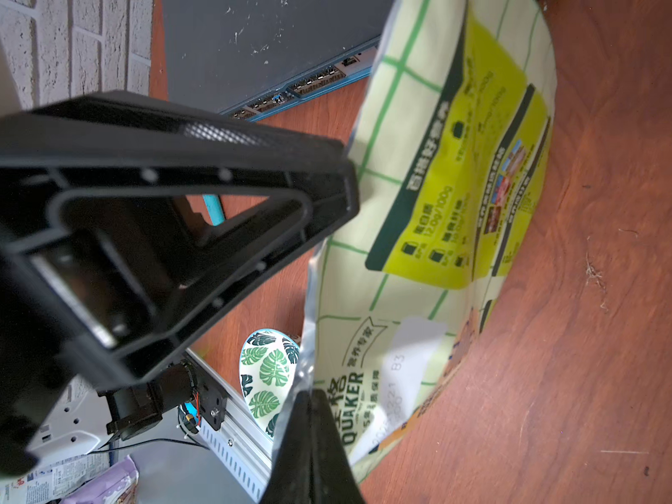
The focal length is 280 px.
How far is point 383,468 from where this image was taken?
0.310 metres

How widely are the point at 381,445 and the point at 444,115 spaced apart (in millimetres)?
122

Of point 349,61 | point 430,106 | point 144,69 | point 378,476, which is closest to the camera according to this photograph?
point 430,106

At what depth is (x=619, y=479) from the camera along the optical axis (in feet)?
0.707

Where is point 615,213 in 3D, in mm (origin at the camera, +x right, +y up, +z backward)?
(187, 24, -206)

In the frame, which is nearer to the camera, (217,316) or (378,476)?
(217,316)

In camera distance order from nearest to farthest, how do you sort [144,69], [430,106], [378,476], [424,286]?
[430,106] → [424,286] → [378,476] → [144,69]

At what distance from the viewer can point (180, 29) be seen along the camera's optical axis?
1.271ft

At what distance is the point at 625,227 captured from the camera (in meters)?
0.204

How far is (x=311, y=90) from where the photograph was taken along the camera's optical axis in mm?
309

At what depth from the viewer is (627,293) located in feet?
0.676

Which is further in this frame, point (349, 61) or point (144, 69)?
point (144, 69)

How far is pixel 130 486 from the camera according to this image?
0.648 m

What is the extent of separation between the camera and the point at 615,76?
0.201m

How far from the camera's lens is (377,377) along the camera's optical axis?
115 mm

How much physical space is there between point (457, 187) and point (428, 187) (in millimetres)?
12

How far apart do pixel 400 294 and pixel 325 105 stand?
0.900ft

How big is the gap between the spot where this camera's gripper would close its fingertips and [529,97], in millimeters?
141

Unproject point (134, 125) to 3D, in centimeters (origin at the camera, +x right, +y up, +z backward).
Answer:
(-4.7, 2.7, -6.1)

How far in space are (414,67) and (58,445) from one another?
1.630 feet

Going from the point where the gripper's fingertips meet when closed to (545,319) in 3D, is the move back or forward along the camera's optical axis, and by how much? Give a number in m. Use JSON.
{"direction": "forward", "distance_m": 0.134}

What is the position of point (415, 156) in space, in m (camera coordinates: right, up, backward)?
(0.023, 0.026, -0.085)

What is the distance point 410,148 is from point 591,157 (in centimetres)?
20.2

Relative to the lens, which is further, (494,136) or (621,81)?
(621,81)

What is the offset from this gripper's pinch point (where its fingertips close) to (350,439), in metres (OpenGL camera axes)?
(0.012, -0.018, -0.014)

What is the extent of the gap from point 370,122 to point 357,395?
0.090 metres

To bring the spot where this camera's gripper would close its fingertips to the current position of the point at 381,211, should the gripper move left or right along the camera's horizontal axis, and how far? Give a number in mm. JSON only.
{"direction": "right", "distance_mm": 21}
